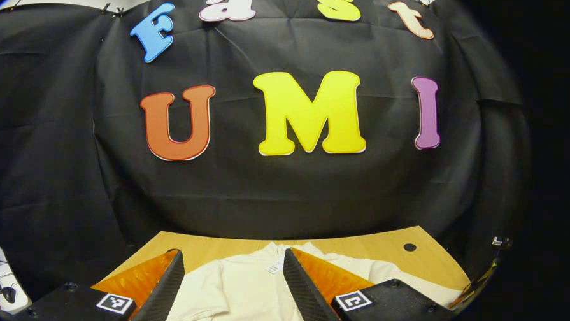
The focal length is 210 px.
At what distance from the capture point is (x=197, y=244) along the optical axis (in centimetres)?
61.7

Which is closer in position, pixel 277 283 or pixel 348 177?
pixel 277 283

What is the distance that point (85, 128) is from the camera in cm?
52.6

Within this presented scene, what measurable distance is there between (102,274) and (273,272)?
0.86 metres

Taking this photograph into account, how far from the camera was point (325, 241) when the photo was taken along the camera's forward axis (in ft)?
2.17

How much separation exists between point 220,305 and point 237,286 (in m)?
0.08

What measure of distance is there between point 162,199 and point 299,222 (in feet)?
1.69

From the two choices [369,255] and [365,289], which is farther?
[369,255]

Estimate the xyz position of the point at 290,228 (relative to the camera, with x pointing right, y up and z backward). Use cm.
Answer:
(2.8, -26.2, -66.8)

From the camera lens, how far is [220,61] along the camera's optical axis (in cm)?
59.9

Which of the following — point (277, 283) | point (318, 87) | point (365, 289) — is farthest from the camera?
point (318, 87)

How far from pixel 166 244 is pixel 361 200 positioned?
28.04 inches

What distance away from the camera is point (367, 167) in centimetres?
63.5

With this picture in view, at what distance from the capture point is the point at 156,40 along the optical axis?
22.32 inches

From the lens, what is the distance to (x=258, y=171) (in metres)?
0.64

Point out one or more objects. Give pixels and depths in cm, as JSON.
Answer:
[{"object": "white garment", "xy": [244, 304], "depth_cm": 34.9}, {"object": "wooden tabletop", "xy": [377, 241], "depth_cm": 63.3}]

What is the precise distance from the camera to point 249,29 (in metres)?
0.58

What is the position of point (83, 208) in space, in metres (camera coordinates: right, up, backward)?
(-0.814, -0.225, -0.508)
